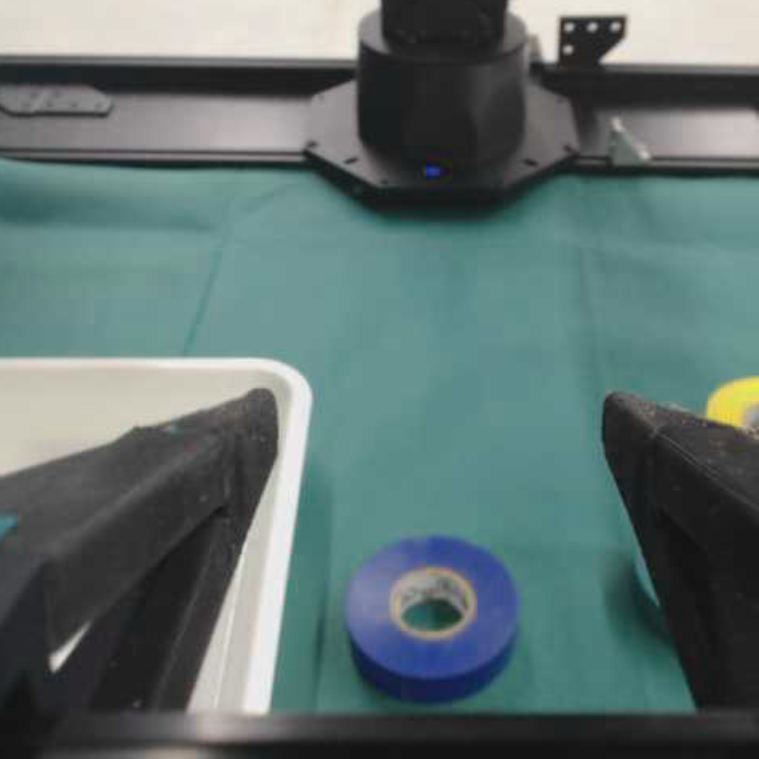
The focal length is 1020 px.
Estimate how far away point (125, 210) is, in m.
0.707
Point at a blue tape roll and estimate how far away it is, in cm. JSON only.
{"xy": [414, 663], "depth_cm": 41.2}
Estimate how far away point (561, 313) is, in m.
0.628
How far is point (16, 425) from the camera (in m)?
0.526
